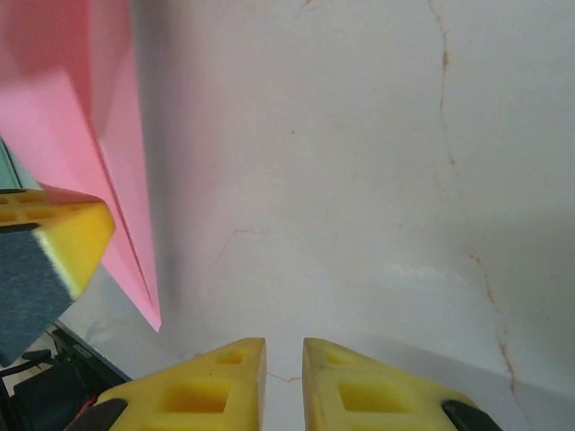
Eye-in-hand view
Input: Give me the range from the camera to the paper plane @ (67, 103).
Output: ~14.6 cm.
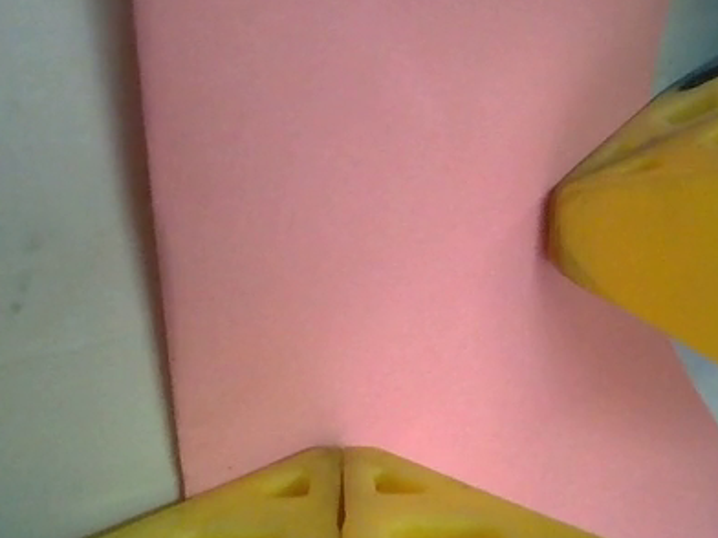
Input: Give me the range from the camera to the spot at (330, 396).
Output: ~9.2 cm.
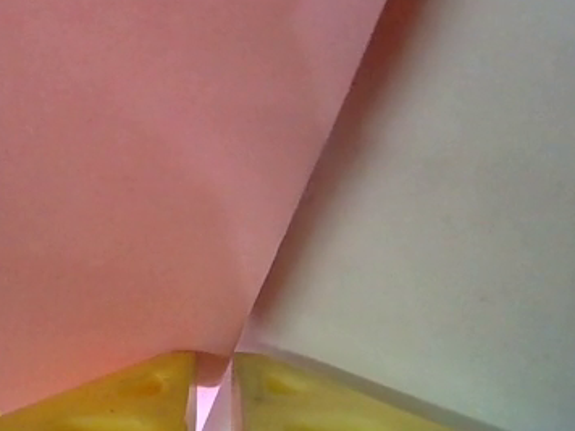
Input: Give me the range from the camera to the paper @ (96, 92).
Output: ~6.3 cm.
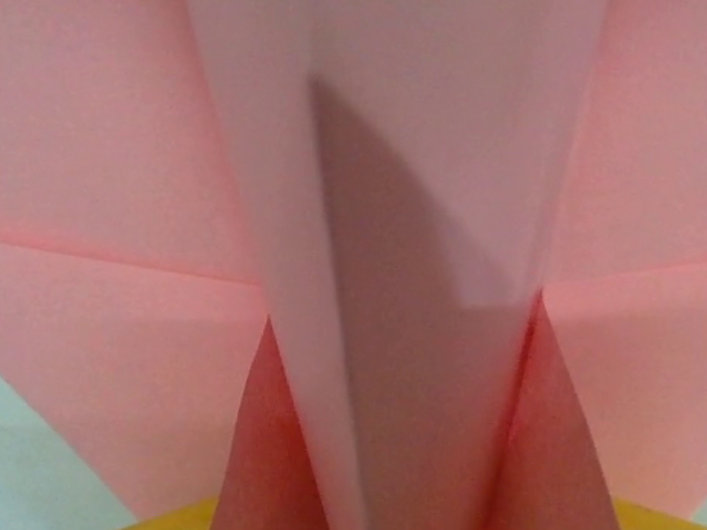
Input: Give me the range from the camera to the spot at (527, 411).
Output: ~8.5 cm.
